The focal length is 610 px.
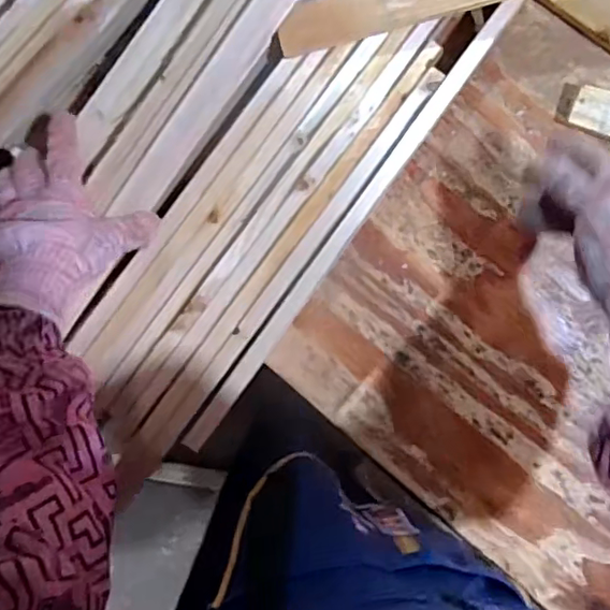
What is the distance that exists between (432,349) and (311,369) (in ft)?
0.375

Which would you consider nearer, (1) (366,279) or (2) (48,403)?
(2) (48,403)

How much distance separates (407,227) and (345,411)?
0.182 meters

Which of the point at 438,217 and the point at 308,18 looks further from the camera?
the point at 438,217

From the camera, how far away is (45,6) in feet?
1.628

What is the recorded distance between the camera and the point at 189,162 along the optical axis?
53.2 centimetres

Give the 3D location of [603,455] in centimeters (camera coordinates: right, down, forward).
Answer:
(19.9, 9.8, 40.8)

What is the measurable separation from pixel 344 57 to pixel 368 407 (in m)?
0.320

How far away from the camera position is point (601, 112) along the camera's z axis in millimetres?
515

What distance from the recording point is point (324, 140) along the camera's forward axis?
0.522 metres

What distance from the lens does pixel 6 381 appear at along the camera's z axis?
1.307 ft

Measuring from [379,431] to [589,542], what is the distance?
218mm

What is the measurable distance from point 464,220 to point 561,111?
0.452 feet

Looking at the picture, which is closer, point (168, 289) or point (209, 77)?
point (209, 77)

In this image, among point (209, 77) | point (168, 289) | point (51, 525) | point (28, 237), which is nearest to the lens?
point (51, 525)

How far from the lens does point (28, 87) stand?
51.7 centimetres

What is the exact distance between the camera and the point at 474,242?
556 millimetres

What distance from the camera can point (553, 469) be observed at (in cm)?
58.0

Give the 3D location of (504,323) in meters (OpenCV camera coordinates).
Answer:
(0.187, 0.015, 0.564)

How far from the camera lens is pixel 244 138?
0.530 m

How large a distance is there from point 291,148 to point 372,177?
0.248 ft

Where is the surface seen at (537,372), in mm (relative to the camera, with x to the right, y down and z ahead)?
(218, 60, 567)

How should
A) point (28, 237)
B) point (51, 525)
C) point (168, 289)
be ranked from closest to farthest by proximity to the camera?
point (51, 525), point (28, 237), point (168, 289)
